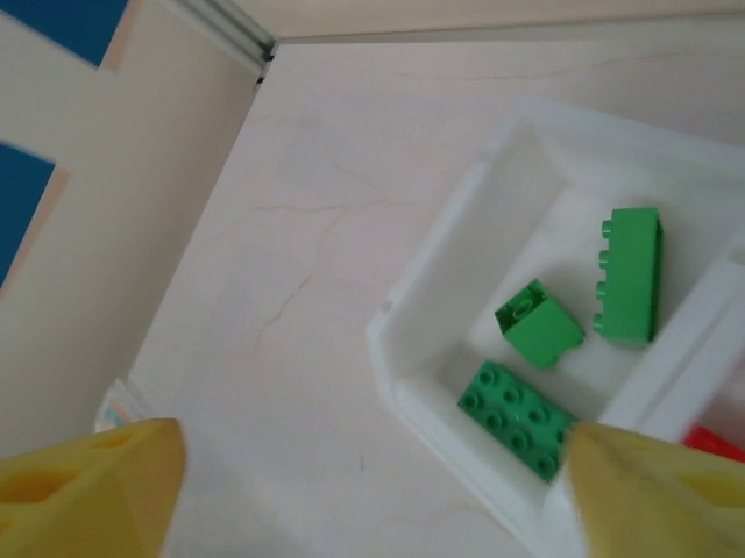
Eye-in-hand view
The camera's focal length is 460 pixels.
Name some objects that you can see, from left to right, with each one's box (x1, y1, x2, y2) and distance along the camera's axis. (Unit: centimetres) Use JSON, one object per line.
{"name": "white plastic bin", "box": [368, 100, 745, 551], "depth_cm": 25.5}
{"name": "green toy brick", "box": [457, 362, 576, 482], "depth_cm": 22.9}
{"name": "green toy brick", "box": [496, 280, 584, 369], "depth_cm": 23.5}
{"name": "white plastic bin", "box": [534, 237, 745, 558], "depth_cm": 15.0}
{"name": "green toy brick", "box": [593, 207, 664, 345], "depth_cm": 20.8}

